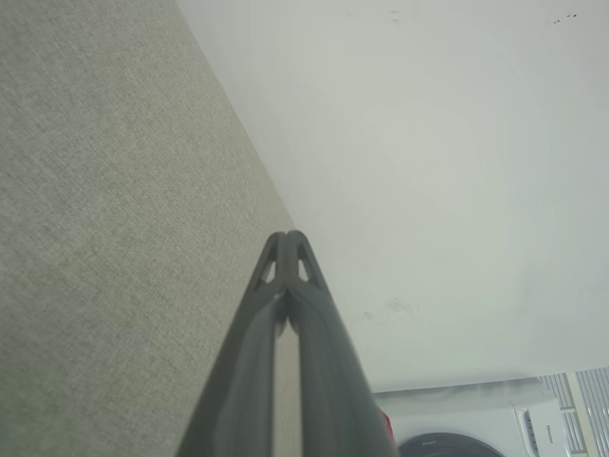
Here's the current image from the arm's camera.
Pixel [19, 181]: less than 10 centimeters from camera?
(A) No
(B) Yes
A
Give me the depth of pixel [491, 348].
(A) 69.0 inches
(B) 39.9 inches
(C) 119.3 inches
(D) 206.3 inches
B
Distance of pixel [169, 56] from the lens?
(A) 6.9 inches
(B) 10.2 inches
B
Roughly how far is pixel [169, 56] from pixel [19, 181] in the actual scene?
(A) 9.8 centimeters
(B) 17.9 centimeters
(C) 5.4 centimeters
B
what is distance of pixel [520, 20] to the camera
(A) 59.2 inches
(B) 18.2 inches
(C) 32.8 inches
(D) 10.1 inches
B
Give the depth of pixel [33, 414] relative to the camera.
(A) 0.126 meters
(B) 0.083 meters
A
